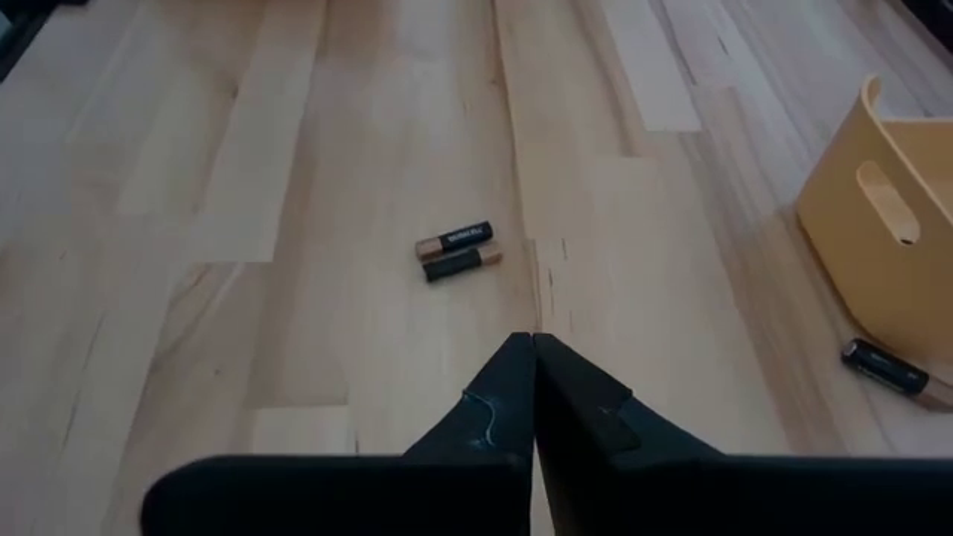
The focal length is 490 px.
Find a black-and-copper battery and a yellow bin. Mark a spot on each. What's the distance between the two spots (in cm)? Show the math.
Black-and-copper battery: pixel (454, 240), depth ~ 26.0 cm
Yellow bin: pixel (874, 201), depth ~ 24.0 cm
Difference across the image ~ 21.1 cm
Depth difference = 26.0 - 24.0 = 2.0 cm
Total distance = sqrt(difference across the image**2 + depth difference**2) = sqrt(21.1**2 + 2.0**2) = 21.2 cm
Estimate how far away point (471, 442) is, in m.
0.06
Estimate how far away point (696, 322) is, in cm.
25.5
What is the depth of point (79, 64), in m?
0.33
